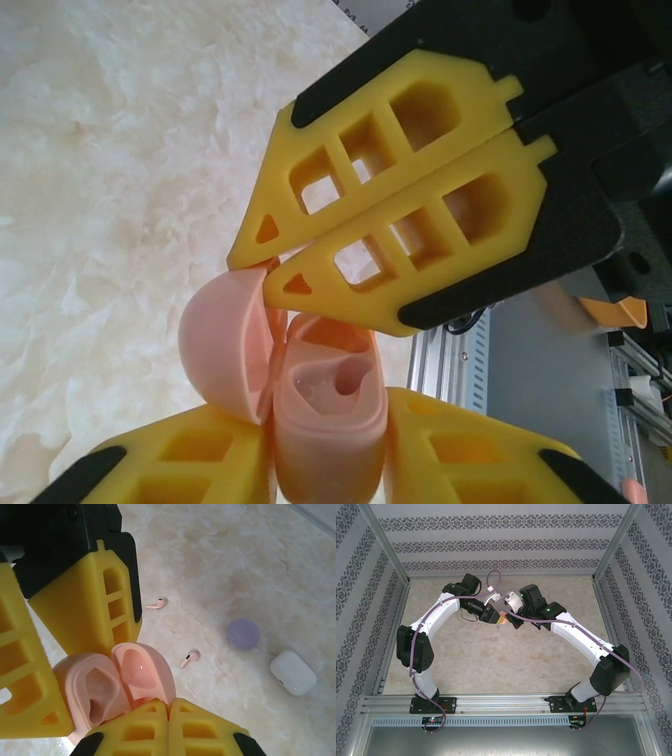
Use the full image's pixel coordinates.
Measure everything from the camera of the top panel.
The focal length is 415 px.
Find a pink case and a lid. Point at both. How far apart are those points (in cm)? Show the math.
Pink case: at (328, 419), depth ≈ 6.8 cm
Lid: at (221, 336), depth ≈ 6.9 cm
Gap in the image plane ≈ 2.2 cm
Depth gap = 6.9 - 6.8 = 0.1 cm
Straight-line distance = √(gap in the image plane² + depth gap²) = √(2.2² + 0.1²) = 2.2 cm
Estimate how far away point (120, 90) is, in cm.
32.2
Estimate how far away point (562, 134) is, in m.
0.07
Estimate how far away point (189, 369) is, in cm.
7.1
